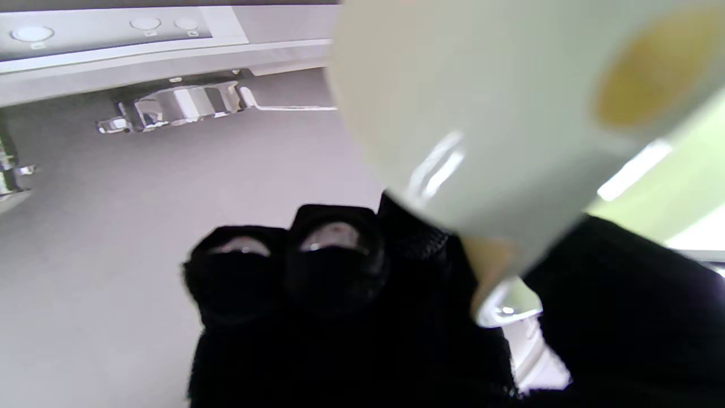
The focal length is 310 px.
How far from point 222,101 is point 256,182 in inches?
4.11

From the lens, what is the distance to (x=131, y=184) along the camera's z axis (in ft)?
1.059

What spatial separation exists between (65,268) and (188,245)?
10.1cm

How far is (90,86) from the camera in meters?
0.316

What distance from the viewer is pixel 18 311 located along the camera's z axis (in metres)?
0.262

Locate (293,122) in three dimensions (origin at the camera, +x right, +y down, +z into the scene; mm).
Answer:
(-107, -111, 432)

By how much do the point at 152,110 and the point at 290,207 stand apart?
0.185m

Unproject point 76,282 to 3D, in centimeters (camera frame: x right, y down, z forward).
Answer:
(-27.5, 7.6, 28.6)

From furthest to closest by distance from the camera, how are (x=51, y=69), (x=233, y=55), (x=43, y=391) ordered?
(x=233, y=55) → (x=51, y=69) → (x=43, y=391)

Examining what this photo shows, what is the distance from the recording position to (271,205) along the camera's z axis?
39.6 centimetres

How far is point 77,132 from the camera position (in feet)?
1.002

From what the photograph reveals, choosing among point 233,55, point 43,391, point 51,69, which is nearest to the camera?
point 43,391

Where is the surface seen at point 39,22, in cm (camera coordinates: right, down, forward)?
(-33.8, -18.2, 30.8)

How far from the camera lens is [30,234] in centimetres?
27.5

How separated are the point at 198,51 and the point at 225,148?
0.123 meters

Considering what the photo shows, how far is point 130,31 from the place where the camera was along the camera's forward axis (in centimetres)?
34.7

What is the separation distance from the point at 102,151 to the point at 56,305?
0.151m

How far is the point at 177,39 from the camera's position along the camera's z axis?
36.9cm

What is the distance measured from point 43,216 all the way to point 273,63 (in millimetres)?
306

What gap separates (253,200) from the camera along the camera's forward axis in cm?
38.6

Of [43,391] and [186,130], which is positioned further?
[186,130]

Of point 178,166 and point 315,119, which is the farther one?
point 315,119
